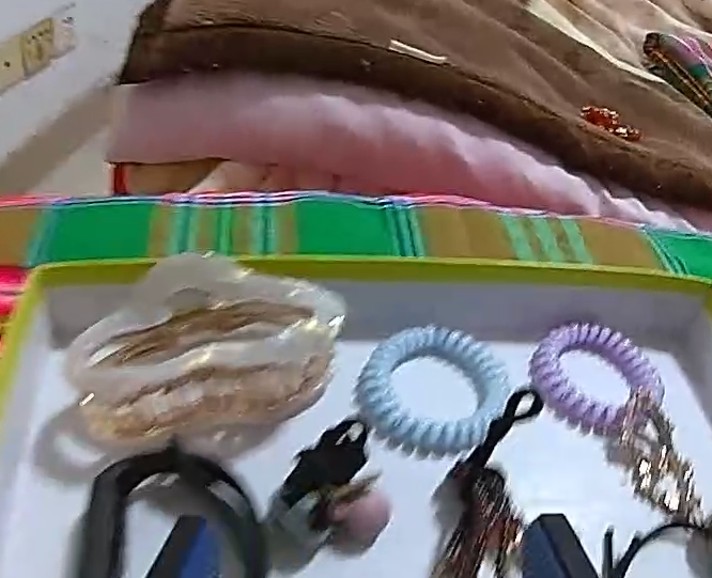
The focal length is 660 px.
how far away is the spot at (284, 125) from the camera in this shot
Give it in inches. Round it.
17 inches.
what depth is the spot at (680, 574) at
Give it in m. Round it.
0.19 meters.
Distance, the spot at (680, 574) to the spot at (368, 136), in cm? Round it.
33 centimeters.
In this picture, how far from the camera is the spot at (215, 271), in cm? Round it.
22 centimeters.
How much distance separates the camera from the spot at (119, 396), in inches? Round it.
7 inches.
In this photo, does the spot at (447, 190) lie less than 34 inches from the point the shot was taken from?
Yes.
